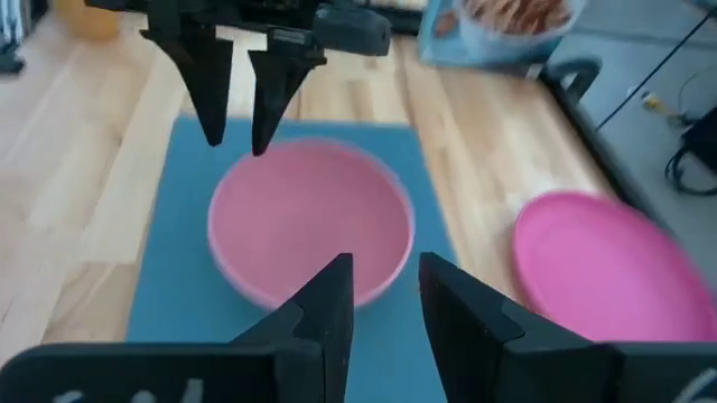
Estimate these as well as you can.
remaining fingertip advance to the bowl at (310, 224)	0.186 m
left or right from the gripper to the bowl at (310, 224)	left
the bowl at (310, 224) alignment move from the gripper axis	left by 0.049 m; down by 0.068 m
